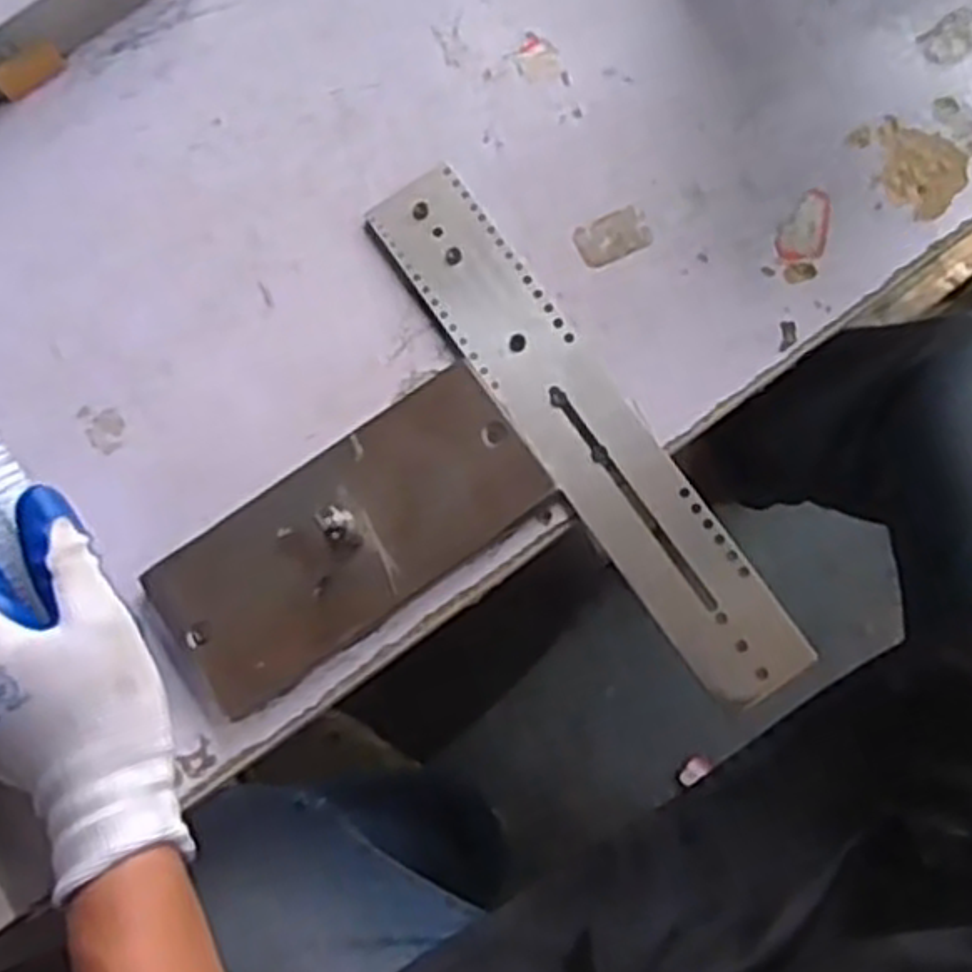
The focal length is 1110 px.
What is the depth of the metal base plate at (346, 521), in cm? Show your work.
Endpoints: (179, 667), (518, 438)
Actual size ≈ 18.7 cm
Size in the image = √((518 - 179)² + (667 - 438)²) = 409 px
Depth = focal length × actual size / size in the image = 1110 × 18.7 / 409 = 50.8 cm
